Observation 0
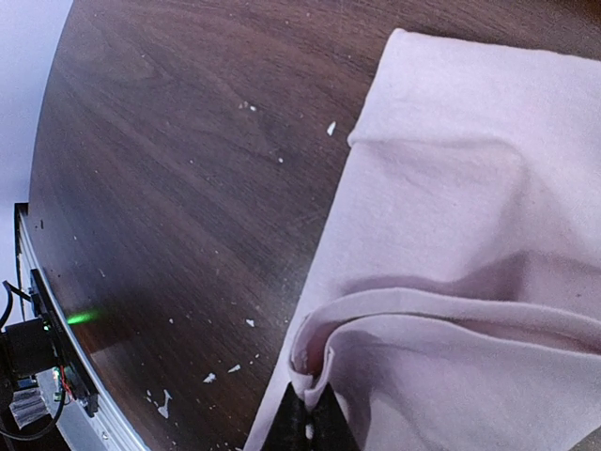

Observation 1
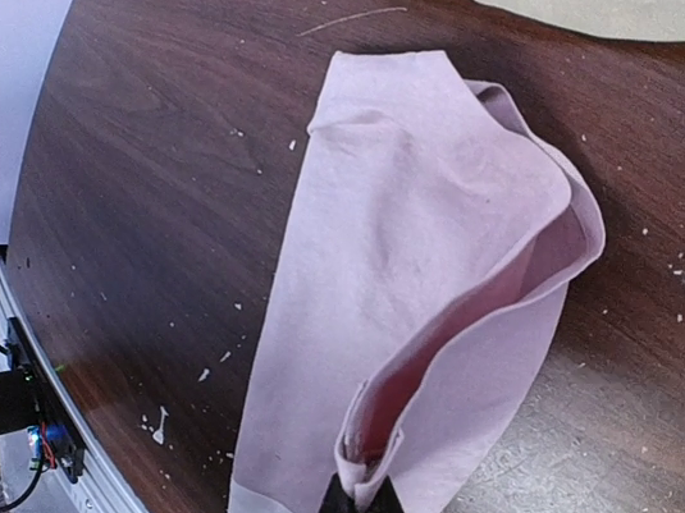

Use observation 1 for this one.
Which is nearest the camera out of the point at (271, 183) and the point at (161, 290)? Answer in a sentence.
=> Comparing how far the point at (271, 183) and the point at (161, 290) are from the camera, the nearer is the point at (271, 183).
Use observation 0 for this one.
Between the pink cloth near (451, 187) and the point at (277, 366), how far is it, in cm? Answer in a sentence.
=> The straight-line distance between the point at (277, 366) and the pink cloth near (451, 187) is 9.4 centimetres.
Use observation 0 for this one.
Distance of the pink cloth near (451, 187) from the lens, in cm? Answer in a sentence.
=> Relative to the camera, the pink cloth near (451, 187) sits at a depth of 8.1 centimetres.
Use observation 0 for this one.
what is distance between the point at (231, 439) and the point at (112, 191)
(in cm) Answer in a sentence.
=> Between the point at (231, 439) and the point at (112, 191), the distance is 16.3 centimetres.
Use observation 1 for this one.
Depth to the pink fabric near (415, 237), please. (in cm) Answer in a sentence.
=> The range from the camera to the pink fabric near (415, 237) is 15.3 centimetres.
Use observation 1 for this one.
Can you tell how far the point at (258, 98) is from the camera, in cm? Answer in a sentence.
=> The point at (258, 98) appears at a camera distance of 19.9 centimetres.
